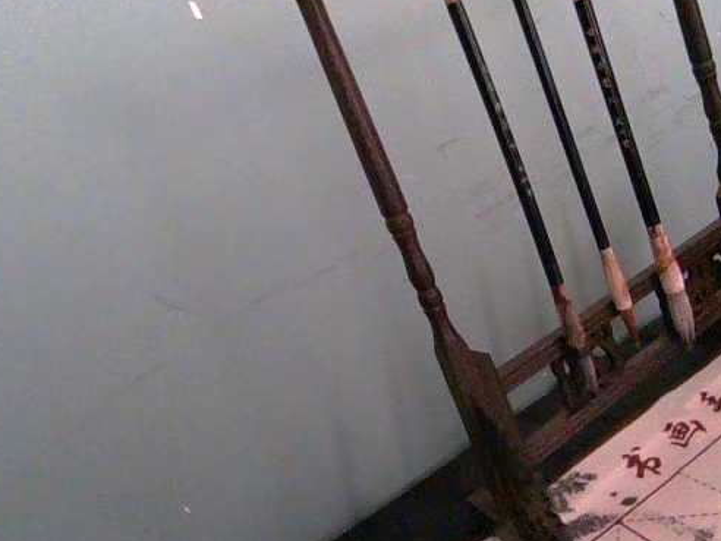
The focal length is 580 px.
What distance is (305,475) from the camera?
41.8 cm

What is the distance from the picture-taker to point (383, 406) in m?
0.426

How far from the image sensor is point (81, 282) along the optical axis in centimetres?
34.6

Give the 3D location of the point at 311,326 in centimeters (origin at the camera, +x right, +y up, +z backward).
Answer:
(-3.3, -3.8, -39.4)

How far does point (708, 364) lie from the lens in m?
0.293

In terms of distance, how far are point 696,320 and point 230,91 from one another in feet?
0.984

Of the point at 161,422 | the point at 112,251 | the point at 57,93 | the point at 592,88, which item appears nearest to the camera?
the point at 57,93

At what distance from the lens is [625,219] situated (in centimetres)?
45.7

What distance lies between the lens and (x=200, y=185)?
0.355 metres

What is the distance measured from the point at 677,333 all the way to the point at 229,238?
10.42 inches

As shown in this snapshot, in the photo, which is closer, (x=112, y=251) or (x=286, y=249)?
(x=112, y=251)

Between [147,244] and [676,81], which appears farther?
[676,81]

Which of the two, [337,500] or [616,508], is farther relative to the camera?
[337,500]

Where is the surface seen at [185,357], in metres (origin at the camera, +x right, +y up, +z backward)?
(-0.112, -0.055, -0.374)

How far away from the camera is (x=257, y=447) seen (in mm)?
402

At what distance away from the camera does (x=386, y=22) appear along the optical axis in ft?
1.212

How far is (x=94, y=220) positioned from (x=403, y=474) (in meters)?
0.283

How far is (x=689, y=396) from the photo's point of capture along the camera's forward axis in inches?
10.94

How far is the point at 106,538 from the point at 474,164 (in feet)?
1.158

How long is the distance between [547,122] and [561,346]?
20.7 cm

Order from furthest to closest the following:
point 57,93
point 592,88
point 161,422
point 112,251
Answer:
point 592,88, point 161,422, point 112,251, point 57,93

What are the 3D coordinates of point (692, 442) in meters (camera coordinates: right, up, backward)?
(0.150, -0.078, -0.256)

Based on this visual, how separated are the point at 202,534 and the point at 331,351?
0.505ft
